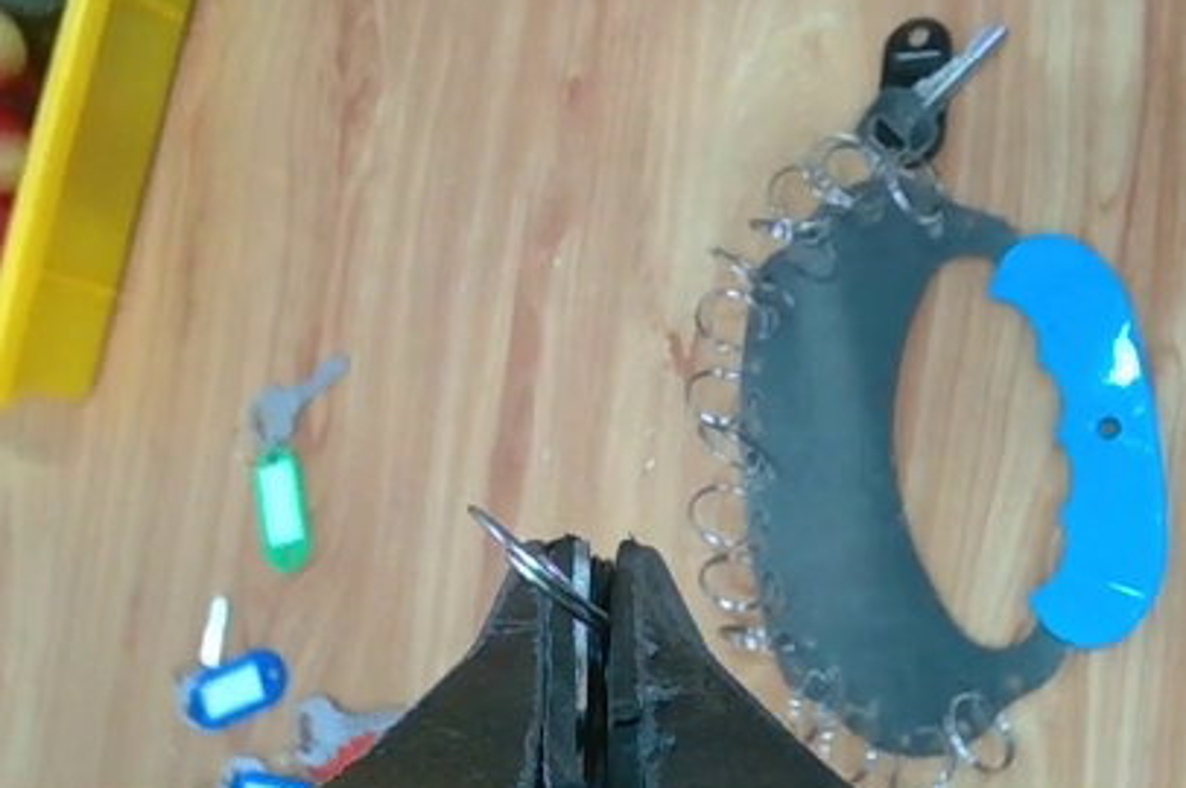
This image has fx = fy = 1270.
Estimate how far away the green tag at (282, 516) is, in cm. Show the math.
Actual size ≈ 4.8 cm
Edge pixels: (275, 448), (289, 569)
Size in the image = √((289 - 275)² + (569 - 448)²) = 122 px
Depth = focal length × actual size / size in the image = 1270 × 4.8 / 122 = 50.0 cm
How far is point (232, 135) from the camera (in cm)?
53.6
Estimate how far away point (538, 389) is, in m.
0.44
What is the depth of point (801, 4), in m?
0.41
